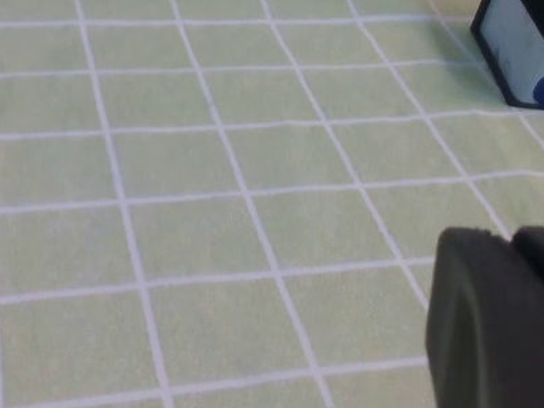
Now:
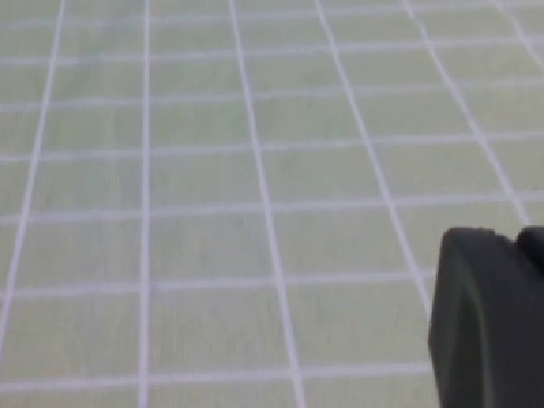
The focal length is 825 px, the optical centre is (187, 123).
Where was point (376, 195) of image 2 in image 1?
[110, 195]
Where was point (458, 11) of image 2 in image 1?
out of view
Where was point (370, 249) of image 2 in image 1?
[96, 257]
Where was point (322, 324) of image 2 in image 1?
[35, 348]
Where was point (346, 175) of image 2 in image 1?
[80, 171]
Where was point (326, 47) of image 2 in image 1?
[73, 22]
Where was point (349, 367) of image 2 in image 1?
[59, 399]
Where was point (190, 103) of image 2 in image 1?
out of view
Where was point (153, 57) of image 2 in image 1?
out of view
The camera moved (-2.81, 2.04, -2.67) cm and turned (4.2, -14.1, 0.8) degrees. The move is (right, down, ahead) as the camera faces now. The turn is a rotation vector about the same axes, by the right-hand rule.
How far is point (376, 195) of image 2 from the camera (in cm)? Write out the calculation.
Same point in image 1: (110, 195)
Lens distortion: small
With the camera's turn undone = (110, 195) rotated by (-4.2, 14.1, -0.8) degrees = (316, 257)
Disparity in y = 257 - 195 = 62 px
Pixels from centre = 257 - 123 = 134 px
Depth = (focal length · move down - pixels from centre · move ahead) / disparity = (825 · 2.04 - 134 · (-2.67)) / 62 = (1683 - (-357.78)) / 62 = 2040.78 / 62 = 32.9 cm
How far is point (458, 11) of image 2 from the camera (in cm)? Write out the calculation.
Same point in image 1: out of view, so can't triangulate
Depth ≈ 44.7 cm
